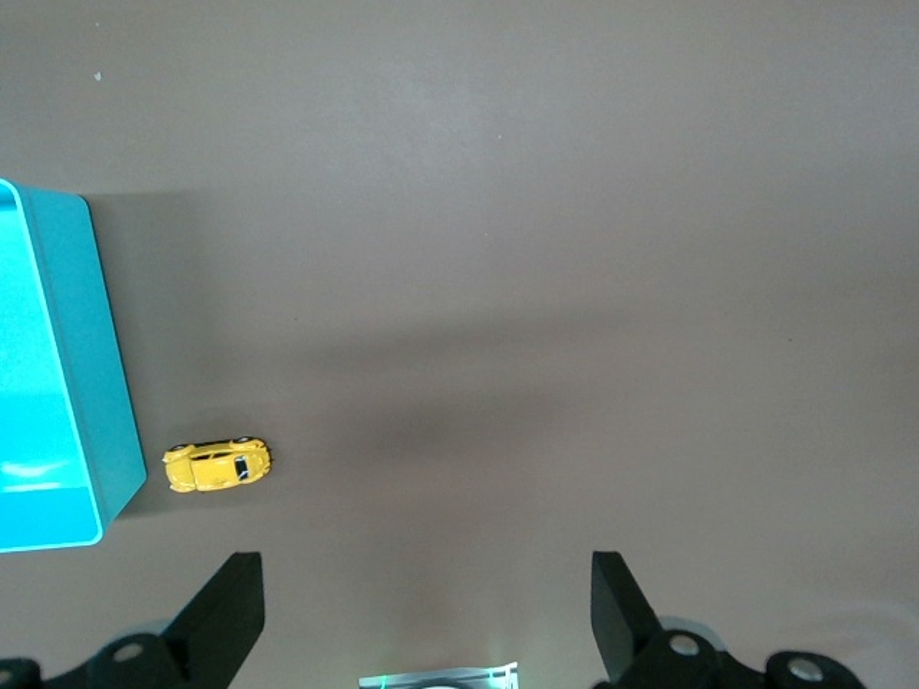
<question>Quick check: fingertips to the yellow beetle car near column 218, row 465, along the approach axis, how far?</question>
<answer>13.3 in</answer>
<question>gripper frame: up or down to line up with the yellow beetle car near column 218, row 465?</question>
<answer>down</answer>
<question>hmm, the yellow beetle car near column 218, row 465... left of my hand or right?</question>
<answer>left</answer>
